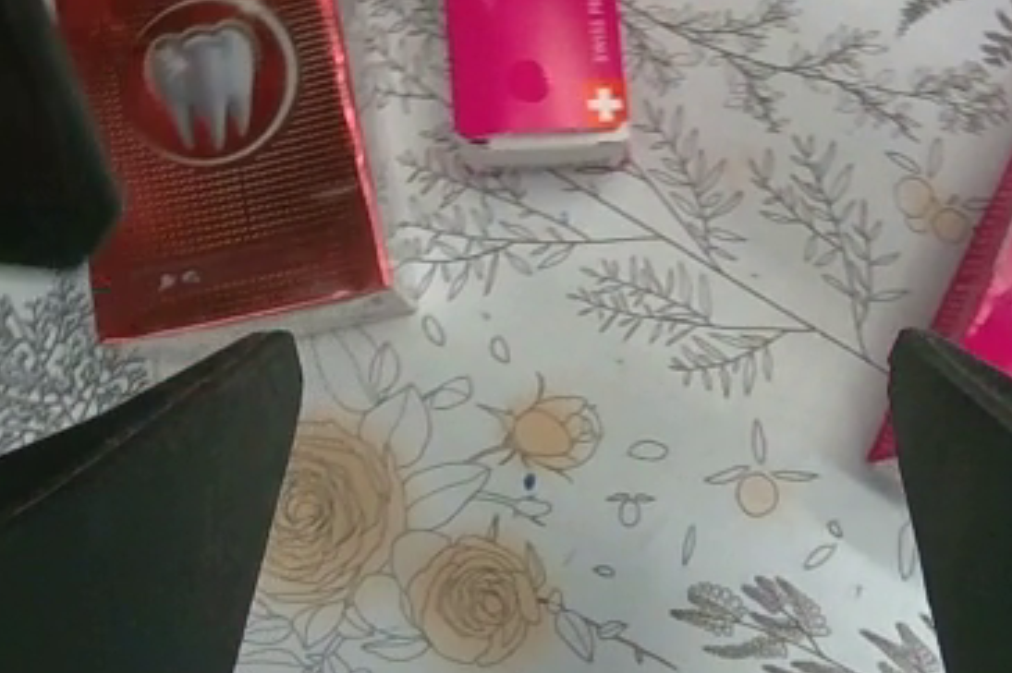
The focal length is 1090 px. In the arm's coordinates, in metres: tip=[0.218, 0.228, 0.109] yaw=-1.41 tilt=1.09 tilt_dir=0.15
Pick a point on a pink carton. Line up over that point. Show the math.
Pink carton: at (539, 95)
Going straight down, the gripper lands at: (590, 397)
Gap right in the image ≈ -0.011 m
Gap up in the image ≈ 0.057 m
Image right, in the arm's axes = (cos(yaw), sin(yaw)) = (cos(-1.41), sin(-1.41)) = (0.160, -0.987)
Image up, in the arm's axes = (-sin(yaw), cos(yaw)) = (0.987, 0.160)
Move = gap right · image right + gap up · image up = -0.011 · (0.160, -0.987) + 0.057 · (0.987, 0.160) = (0.054, 0.020) m
Target = tip + move = (0.218, 0.228) + (0.054, 0.020) = (0.272, 0.248) m
Distance to move = √(0.054² + 0.020²) = 0.058 m
Lined up to begin with (within 0.02 m)? 0.058 ≥ 0.02, so no
